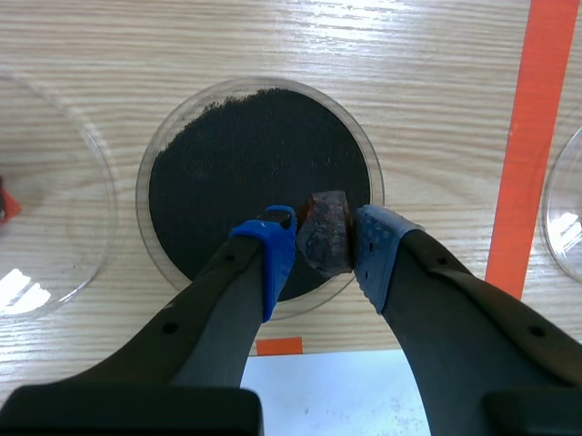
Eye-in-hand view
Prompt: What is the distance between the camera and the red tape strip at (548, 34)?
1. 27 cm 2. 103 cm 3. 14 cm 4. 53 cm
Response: 3

